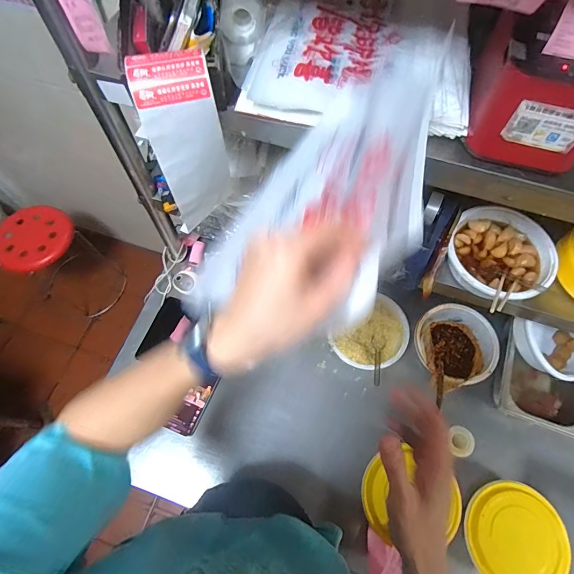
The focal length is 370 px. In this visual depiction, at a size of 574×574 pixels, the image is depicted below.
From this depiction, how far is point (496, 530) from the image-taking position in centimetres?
62.3

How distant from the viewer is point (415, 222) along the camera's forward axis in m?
0.291

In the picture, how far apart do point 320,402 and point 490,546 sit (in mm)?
379

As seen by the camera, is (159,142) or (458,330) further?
(458,330)

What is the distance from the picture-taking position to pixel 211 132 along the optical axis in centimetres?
43.4

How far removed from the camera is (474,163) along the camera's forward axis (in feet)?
1.349

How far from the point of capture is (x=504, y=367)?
711mm

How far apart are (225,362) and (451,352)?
62.9 cm

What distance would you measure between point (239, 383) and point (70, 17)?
64.5 cm

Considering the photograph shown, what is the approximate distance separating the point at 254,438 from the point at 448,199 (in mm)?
593

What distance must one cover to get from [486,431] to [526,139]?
62.2 centimetres

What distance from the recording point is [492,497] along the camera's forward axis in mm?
641

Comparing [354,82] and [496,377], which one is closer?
[354,82]

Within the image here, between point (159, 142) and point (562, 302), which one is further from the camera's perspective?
point (562, 302)

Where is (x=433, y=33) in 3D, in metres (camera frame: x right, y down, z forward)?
(0.183, -0.316, 0.455)

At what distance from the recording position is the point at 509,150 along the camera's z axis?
377 millimetres

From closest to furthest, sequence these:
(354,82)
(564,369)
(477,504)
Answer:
(354,82)
(477,504)
(564,369)

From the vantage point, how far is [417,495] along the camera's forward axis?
0.315 meters

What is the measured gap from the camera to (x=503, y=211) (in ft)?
2.069

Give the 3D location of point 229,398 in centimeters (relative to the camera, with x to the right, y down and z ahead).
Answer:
(-12.1, 23.7, 78.6)

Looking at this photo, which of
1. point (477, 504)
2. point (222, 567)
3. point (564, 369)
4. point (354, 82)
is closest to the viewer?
point (222, 567)

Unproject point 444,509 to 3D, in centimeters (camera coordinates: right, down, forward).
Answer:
(14.2, 20.0, 32.5)

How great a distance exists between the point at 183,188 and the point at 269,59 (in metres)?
0.188
